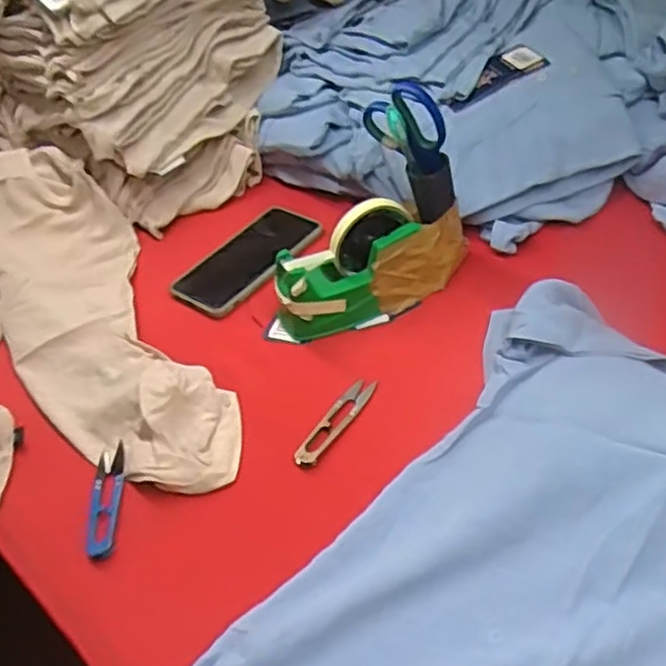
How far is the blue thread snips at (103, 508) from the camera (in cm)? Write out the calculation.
Edges: (118, 442), (97, 560)
Actual size: about 9.5 cm
Size in pixels = sqrt((118 - 97)^2 + (560 - 442)^2) = 120 px
Focal length: about 700 px
Distance from the camera = focal length * actual size / size in pixels = 700 * 9.5 / 120 = 55.4 cm
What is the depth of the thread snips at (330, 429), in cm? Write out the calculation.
Edges: (371, 381), (298, 466)
Actual size: about 9.4 cm
Size in pixels = sqrt((371 - 298)^2 + (466 - 381)^2) = 112 px
Distance from the camera = focal length * actual size / size in pixels = 700 * 9.4 / 112 = 58.8 cm
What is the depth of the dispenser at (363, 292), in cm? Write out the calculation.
Edges: (271, 325), (459, 216)
Actual size: about 20.5 cm
Size in pixels = sqrt((459 - 271)^2 + (325 - 216)^2) = 217 px
Distance from the camera = focal length * actual size / size in pixels = 700 * 20.5 / 217 = 66.1 cm
